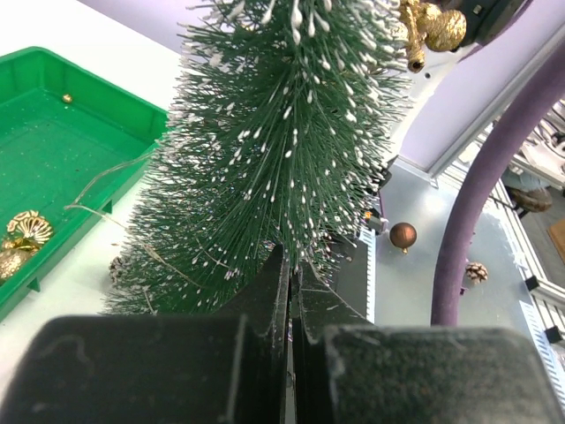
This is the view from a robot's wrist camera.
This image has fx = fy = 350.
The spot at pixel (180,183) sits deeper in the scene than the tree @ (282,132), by 23 mm.
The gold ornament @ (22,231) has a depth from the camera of 360 mm.
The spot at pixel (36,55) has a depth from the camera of 511 mm.
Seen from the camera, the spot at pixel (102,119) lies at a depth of 552 mm.
